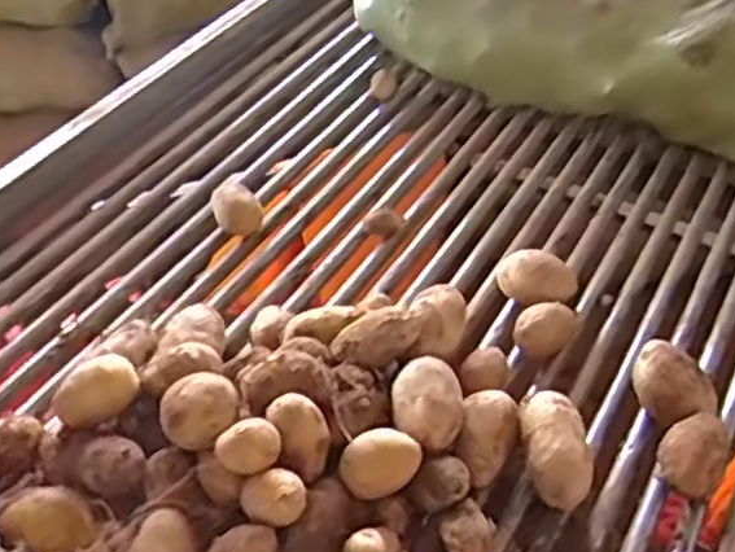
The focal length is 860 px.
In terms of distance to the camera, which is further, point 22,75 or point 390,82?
point 22,75

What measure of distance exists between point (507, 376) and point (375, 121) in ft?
1.63

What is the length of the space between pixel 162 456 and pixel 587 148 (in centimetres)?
68.1

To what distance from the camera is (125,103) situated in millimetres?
1106

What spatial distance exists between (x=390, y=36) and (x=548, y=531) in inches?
28.59

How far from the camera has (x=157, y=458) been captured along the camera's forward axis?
0.71m

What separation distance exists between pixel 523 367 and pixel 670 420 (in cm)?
14.4

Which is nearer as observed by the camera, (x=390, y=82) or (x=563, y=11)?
(x=563, y=11)

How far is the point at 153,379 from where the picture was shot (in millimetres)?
761

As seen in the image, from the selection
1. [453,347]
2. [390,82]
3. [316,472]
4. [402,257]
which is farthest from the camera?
[390,82]

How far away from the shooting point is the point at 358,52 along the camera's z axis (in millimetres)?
1243

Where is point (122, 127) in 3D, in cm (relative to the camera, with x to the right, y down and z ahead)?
(-30.2, -18.5, 110.0)

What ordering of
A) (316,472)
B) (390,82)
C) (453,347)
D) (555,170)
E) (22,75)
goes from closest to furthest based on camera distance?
(316,472)
(453,347)
(555,170)
(390,82)
(22,75)

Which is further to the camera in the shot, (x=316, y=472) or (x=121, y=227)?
(x=121, y=227)

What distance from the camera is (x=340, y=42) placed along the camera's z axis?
1277mm

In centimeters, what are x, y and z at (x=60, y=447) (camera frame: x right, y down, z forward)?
(-25.2, 14.1, 75.3)

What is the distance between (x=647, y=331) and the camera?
2.813 feet

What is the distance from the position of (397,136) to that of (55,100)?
1218 mm

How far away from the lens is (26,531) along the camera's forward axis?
26.86 inches

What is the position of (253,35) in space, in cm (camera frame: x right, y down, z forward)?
(-15.8, -33.5, 120.9)

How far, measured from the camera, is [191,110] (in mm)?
1154

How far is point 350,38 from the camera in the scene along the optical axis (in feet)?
4.19

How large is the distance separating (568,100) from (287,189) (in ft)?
1.26
